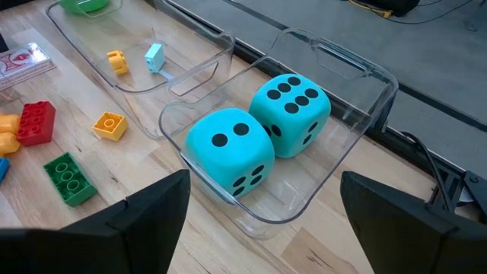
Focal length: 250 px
The lateral and vertical move bringing the gripper in line with the green brick @ [74, 187] is two hundred fifteen millimetres to the left and one hundred four millimetres down.
Along the tool axis, the green brick @ [74, 187] sits beyond the tool tip by one hundred fifty-nine millimetres.
I need to move sideways to line up with the yellow block @ [9, 143], and the move is three hundred nineteen millimetres to the left.
The yellow-orange block @ [110, 126] lies to the gripper's left.
The approach-axis offset between the TCP and the yellow-orange block @ [110, 126] is two hundred thirty-four millimetres.
